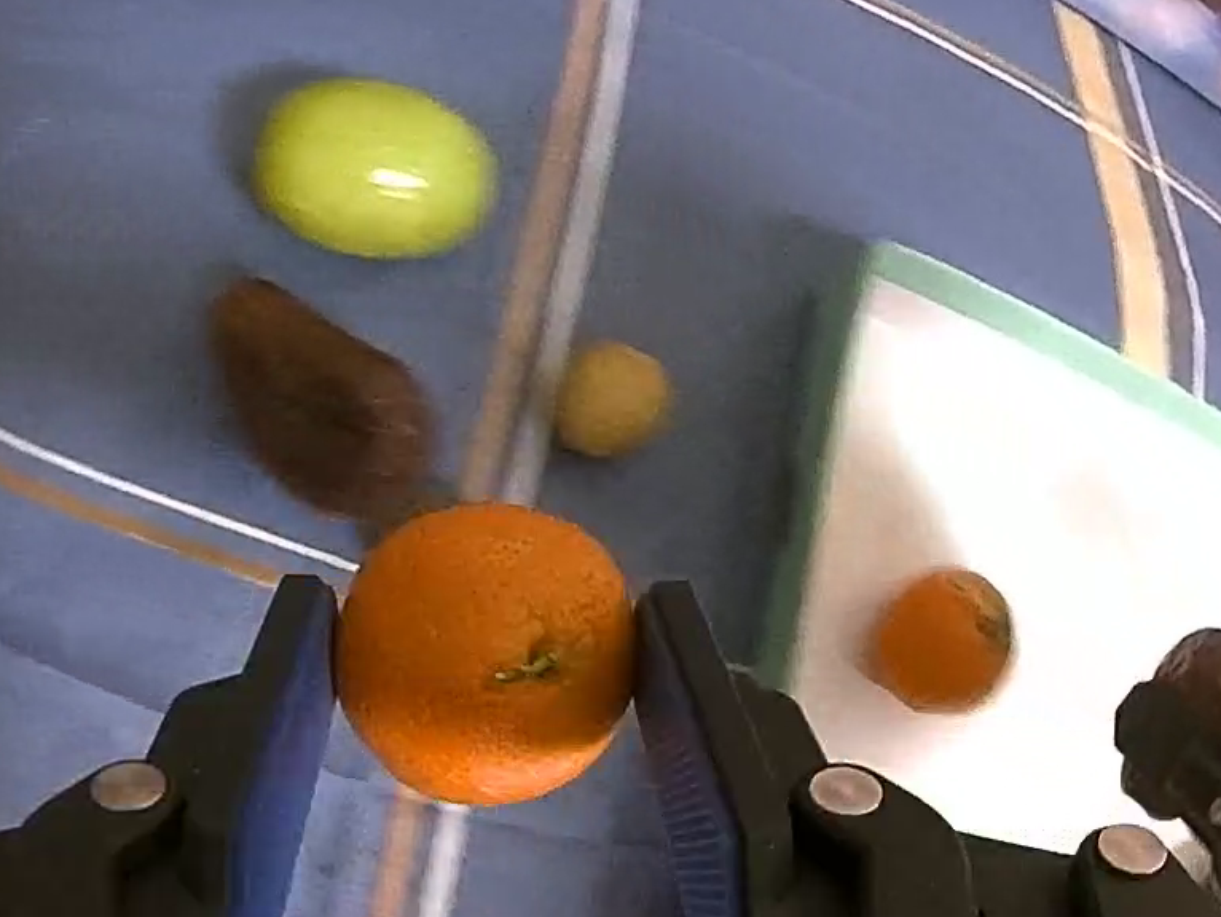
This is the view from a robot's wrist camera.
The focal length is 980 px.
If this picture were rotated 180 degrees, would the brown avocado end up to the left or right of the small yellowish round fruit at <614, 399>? Right.
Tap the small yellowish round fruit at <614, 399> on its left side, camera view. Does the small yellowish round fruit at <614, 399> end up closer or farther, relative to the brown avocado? Farther.
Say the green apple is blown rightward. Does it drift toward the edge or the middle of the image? The middle.
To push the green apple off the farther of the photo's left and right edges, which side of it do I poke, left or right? Left.
